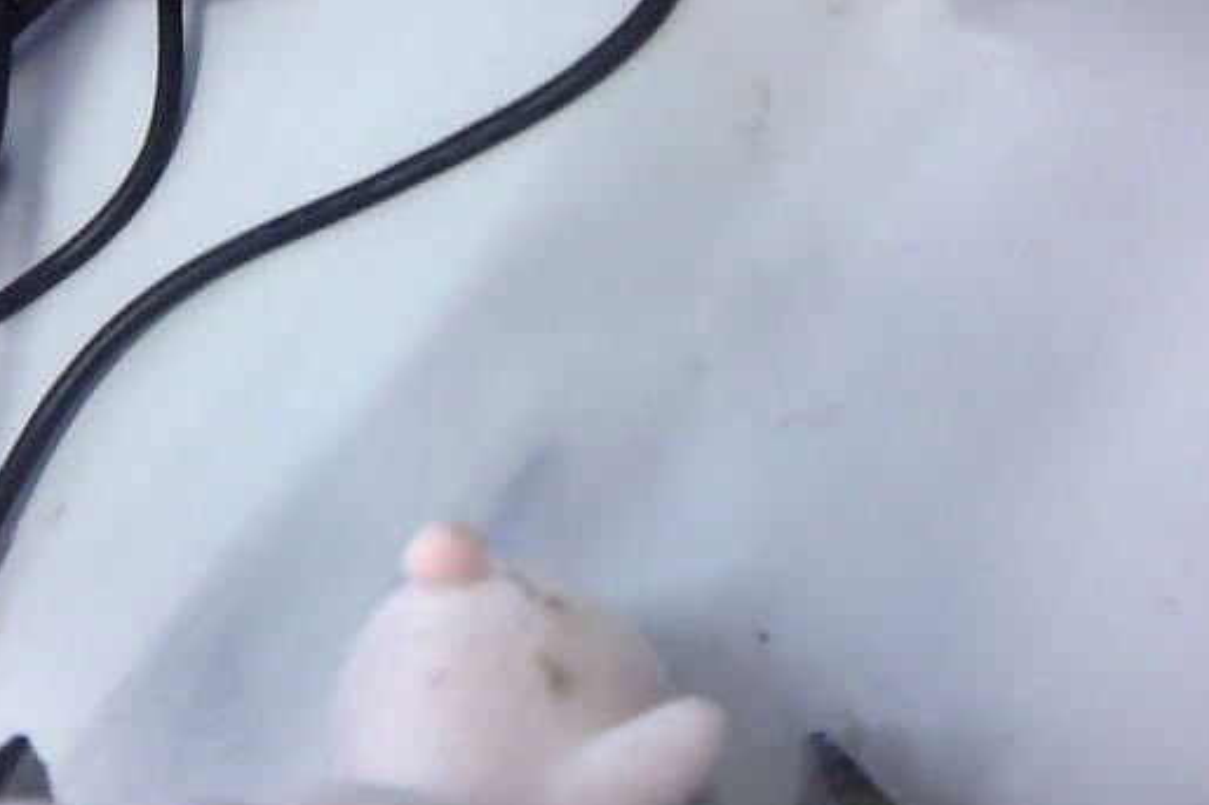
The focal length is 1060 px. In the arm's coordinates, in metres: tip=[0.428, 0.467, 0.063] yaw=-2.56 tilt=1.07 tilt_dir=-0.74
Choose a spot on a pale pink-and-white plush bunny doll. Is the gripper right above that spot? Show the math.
Pale pink-and-white plush bunny doll: at (519, 756)
Spot straight below the gripper: (420, 745)
Offset right in the picture ≈ 0.013 m
Offset up in the picture ≈ -0.002 m
Picture right, in the arm's axes = (cos(yaw), sin(yaw)) = (cos(-2.56), sin(-2.56)) = (-0.836, -0.549)
Picture up, in the arm's axes = (-sin(yaw), cos(yaw)) = (0.549, -0.836)
Move = offset right × picture right + offset up × picture up = 0.013 × (-0.836, -0.549) + (-0.002) × (0.549, -0.836) = (-0.012, -0.005) m
New position = tip + move = (0.428, 0.467) + (-0.012, -0.005) = (0.416, 0.462) m
Length of the move = √((-0.012)² + (-0.005)²) = 0.013 m
Lined up (within 0.02 m)? 0.013 < 0.02, so yes
